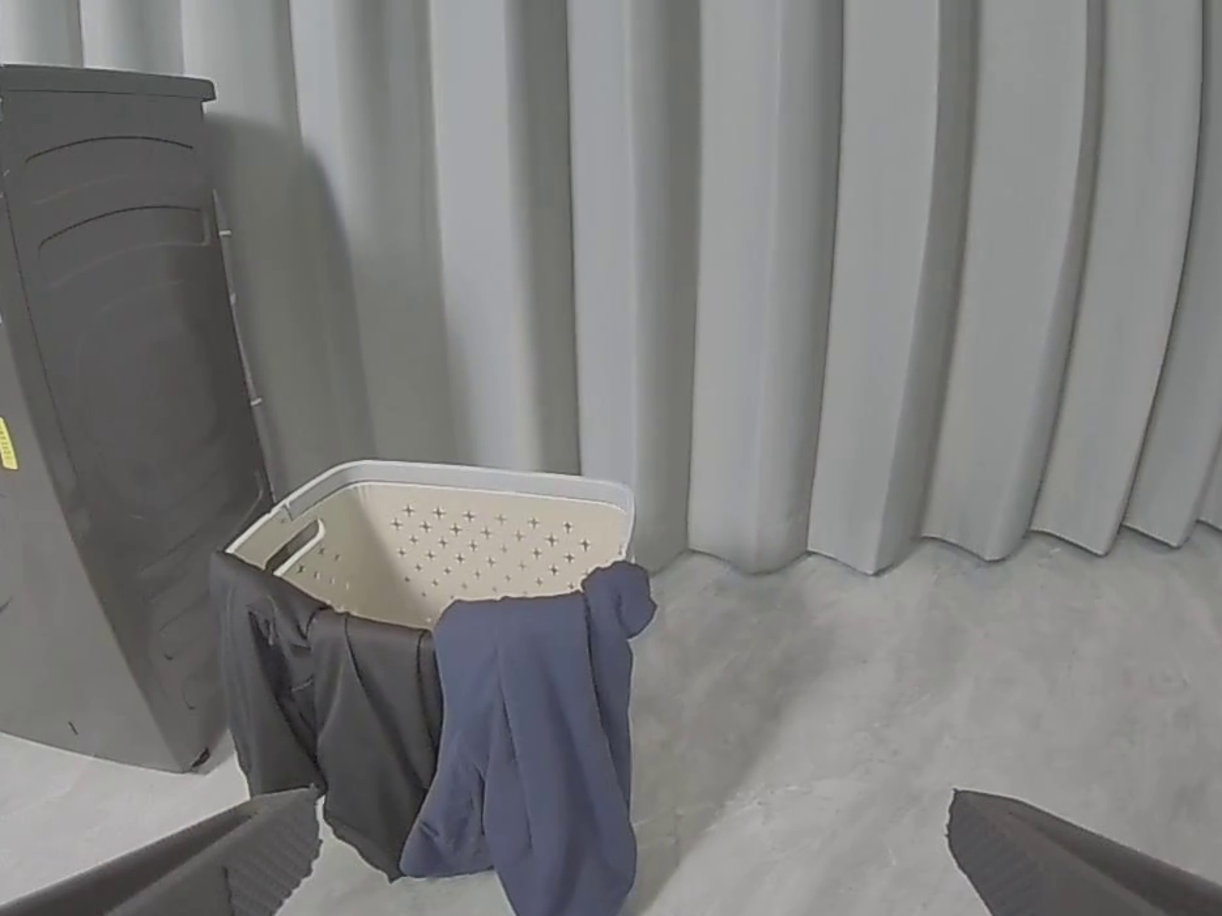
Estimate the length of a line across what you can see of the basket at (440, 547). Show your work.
True size ≈ 40.7 cm
Opposite edges: (240, 534), (620, 559)
Size in pixels = √((620 - 240)² + (559 - 534)²) = 381 px
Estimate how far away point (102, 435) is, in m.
0.622
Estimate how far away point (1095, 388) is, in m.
1.025
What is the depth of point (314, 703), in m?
0.562
